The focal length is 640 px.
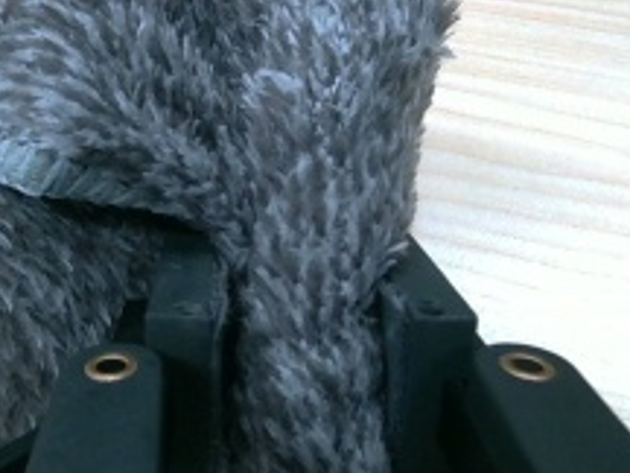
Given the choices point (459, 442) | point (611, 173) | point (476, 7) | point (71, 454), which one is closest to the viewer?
point (71, 454)

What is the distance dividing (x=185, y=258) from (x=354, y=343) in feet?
0.084

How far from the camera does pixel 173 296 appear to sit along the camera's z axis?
7.7 centimetres

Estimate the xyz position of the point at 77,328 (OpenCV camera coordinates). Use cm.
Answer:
(-3.6, 1.4, 9.1)

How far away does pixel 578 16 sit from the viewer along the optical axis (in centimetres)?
25.1

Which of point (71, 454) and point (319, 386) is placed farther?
point (319, 386)

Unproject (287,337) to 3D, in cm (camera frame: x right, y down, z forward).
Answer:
(-0.4, 1.3, 8.0)

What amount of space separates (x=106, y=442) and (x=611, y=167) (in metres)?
0.196

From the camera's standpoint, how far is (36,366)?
0.088 meters

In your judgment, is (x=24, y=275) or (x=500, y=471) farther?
(x=24, y=275)

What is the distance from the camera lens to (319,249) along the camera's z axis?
3.25 inches

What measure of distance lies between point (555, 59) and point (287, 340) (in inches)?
7.77

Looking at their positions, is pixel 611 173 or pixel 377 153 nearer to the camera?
pixel 377 153

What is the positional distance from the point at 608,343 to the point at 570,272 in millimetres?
22

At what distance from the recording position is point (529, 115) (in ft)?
0.740

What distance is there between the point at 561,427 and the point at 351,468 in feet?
0.084

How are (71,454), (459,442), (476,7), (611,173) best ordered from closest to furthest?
(71,454)
(459,442)
(611,173)
(476,7)

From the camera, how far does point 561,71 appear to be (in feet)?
0.775

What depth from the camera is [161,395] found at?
0.217 ft

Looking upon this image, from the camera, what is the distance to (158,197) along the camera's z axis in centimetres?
8.8

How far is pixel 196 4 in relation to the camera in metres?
0.094

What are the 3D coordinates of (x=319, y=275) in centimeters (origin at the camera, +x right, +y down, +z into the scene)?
(0.0, 0.5, 8.2)
